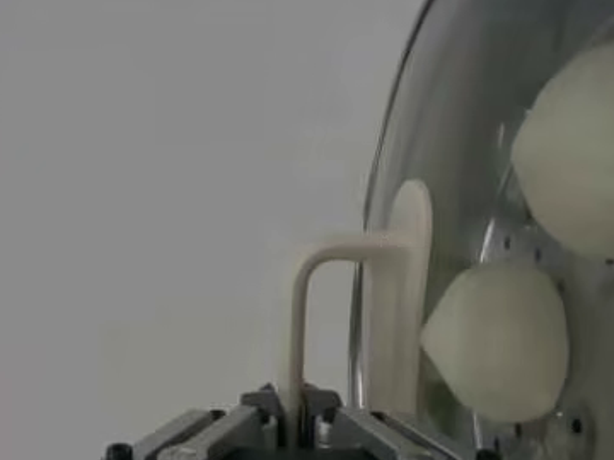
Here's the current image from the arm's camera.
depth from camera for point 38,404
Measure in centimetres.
48 centimetres.

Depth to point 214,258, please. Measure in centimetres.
48 centimetres.

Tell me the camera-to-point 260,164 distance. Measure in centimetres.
47 centimetres.

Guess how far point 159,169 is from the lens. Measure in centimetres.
45 centimetres.

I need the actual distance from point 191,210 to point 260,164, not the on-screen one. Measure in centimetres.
7 centimetres.

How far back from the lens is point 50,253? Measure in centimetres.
46 centimetres.

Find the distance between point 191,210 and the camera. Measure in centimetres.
47 centimetres.

